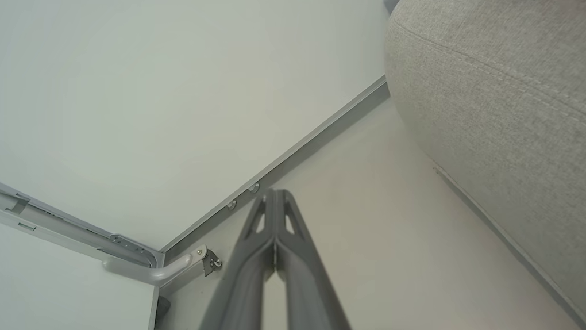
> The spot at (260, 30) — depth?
574 mm
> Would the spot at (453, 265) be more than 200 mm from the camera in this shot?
yes
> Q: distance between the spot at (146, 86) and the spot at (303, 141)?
405 mm
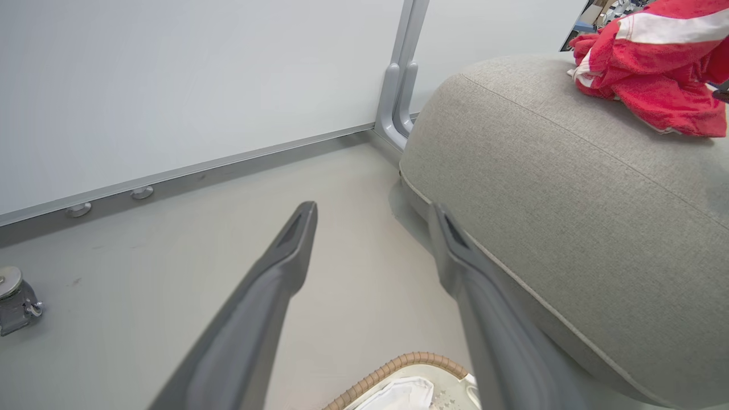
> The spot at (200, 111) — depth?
473 mm
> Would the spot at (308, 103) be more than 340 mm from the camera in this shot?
yes
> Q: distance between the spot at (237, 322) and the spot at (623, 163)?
419 mm
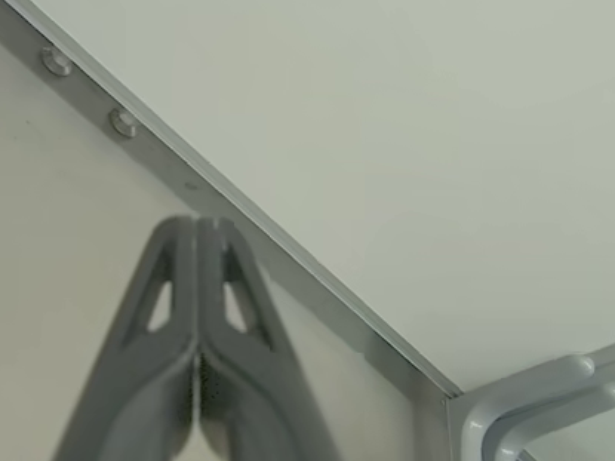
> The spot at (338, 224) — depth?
820 mm
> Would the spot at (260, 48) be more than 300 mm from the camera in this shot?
yes
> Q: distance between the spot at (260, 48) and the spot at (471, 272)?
357 mm
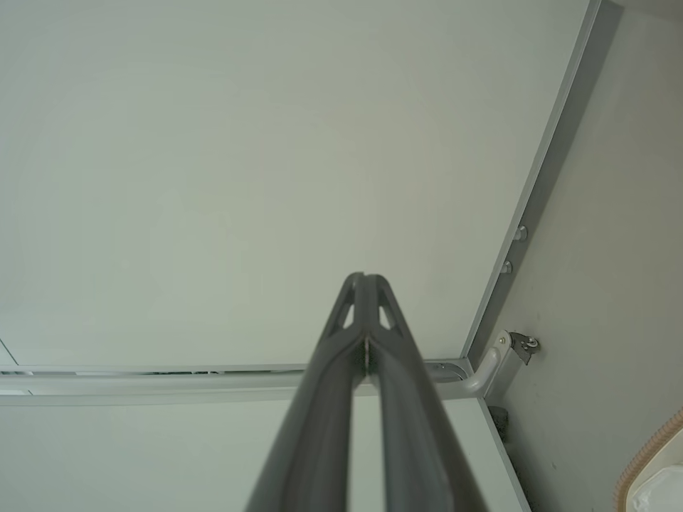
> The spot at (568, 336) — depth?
665 mm
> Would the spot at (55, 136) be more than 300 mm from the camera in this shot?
yes
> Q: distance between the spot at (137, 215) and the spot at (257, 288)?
275 mm
